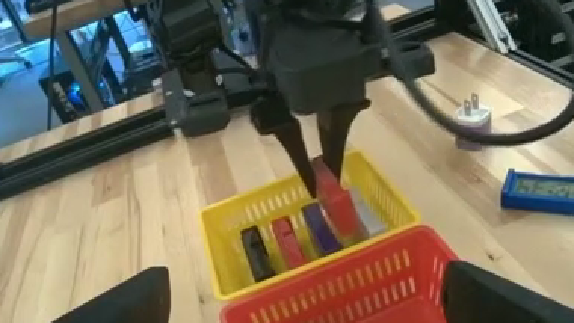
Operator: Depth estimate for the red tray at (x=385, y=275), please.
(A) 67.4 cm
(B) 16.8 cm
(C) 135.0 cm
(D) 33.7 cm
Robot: (D)
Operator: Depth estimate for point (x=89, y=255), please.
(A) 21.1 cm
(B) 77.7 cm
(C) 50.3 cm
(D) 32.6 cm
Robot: (C)
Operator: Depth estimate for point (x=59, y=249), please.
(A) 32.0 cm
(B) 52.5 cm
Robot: (B)
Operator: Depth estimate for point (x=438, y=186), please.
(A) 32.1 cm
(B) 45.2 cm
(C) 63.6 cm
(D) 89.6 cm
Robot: (B)
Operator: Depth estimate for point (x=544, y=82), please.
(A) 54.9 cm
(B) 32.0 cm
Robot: (A)
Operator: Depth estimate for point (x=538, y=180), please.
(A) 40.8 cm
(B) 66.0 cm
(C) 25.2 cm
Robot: (A)
